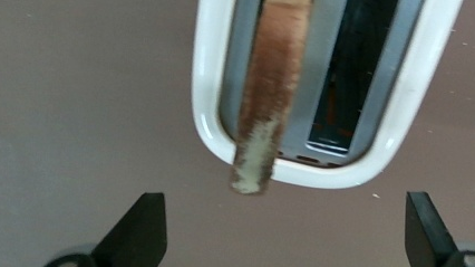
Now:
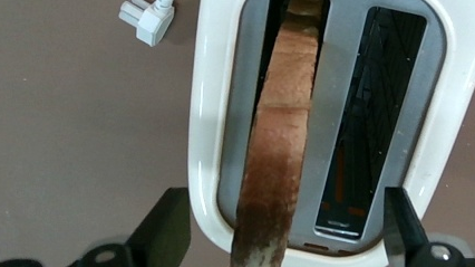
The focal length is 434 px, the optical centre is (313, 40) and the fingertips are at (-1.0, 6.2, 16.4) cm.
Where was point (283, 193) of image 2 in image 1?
[285, 72]
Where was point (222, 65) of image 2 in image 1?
out of view
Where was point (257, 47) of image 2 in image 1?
out of view
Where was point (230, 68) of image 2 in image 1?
out of view
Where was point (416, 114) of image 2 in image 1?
[403, 33]
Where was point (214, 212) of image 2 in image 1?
[216, 123]
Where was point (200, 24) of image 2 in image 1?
out of view
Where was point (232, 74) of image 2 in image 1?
out of view
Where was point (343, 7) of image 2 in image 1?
out of view
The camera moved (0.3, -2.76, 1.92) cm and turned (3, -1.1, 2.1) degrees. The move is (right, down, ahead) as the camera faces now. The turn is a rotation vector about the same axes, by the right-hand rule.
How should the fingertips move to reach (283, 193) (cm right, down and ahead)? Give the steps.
Same point in image 1: (285, 72)
Lens distortion: small
With the camera's turn undone = (285, 72) rotated by (-3, 1.1, -2.1) degrees = (295, 96)
Parallax in y = 96 - 193 = -97 px
Pixels from centre = 96 - 40 = 56 px
Depth = (focal length * move down - pixels from centre * move ahead) / parallax = (434 * (-2.76) - 56 * 1.92) / (-97) = (-1197.84 - 107.52) / (-97) = -1305.36 / (-97) = 13.5 cm
Right of the camera = (x - centre x) * depth / focal length = (283 - 313) * 13.5 / 434 = -0.9 cm
Down from the camera = (y - centre y) * depth / focal length = (193 - 40) * 13.5 / 434 = 4.8 cm
From the fingertips = (right, down, depth) - fingertips = (-0.9, 4.8, 13.5) - (-1.0, 6.2, 16.4) = (0.1, -1.4, -2.9) cm
Between the fingers? maybe
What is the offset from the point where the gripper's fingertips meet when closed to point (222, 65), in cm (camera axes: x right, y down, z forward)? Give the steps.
Same point in image 1: out of view, so can't triangulate
Depth by eye: about 19.1 cm
Right of the camera = (x - centre x) * depth / focal length = (222 - 313) * 19.1 / 434 = -4.0 cm
Down from the camera = (y - centre y) * depth / focal length = (65 - 40) * 19.1 / 434 = 1.1 cm
From the fingertips = (right, down, depth) - fingertips = (-4.0, 1.1, 19.1) - (-1.0, 6.2, 16.4) = (-3.0, -5.1, 2.7) cm
Between the fingers? no
